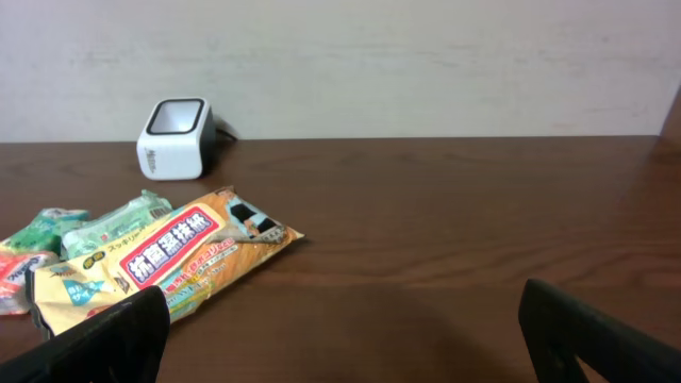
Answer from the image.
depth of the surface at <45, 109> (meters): 0.597
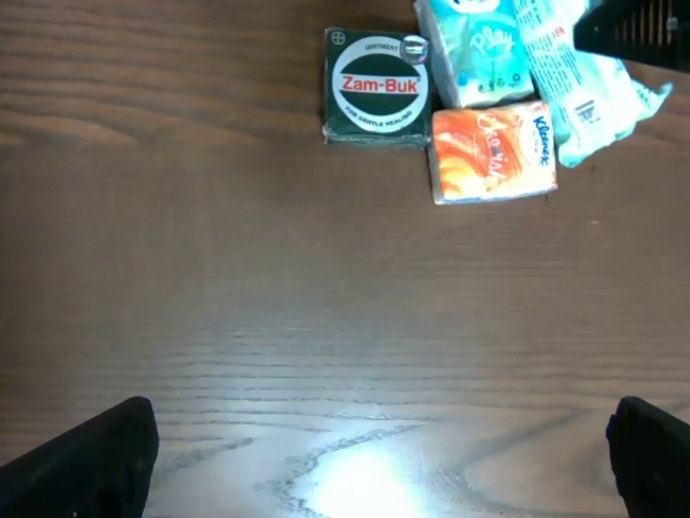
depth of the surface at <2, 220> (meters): 0.285
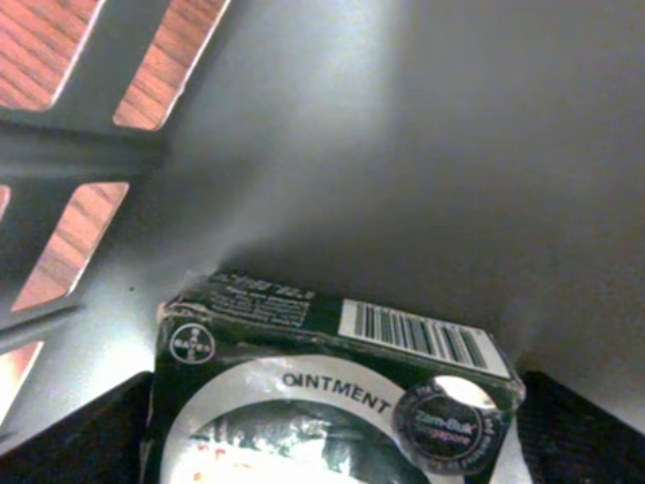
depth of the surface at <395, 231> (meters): 0.092
